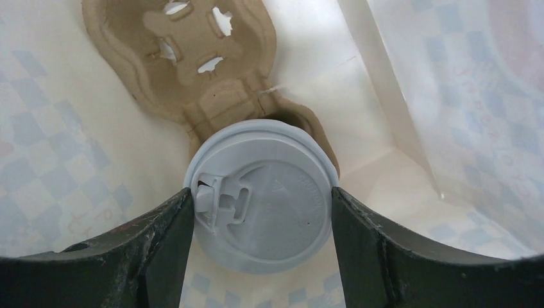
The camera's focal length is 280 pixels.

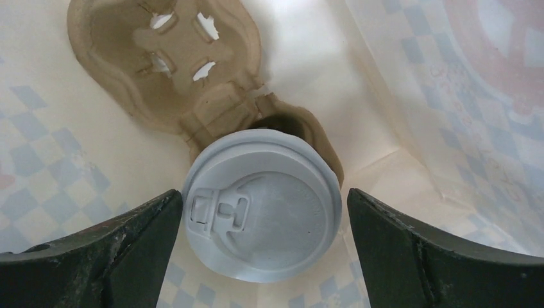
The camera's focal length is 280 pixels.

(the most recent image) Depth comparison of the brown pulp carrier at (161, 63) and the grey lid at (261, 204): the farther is the brown pulp carrier.
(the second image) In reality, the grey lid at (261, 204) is 0.081 m wide.
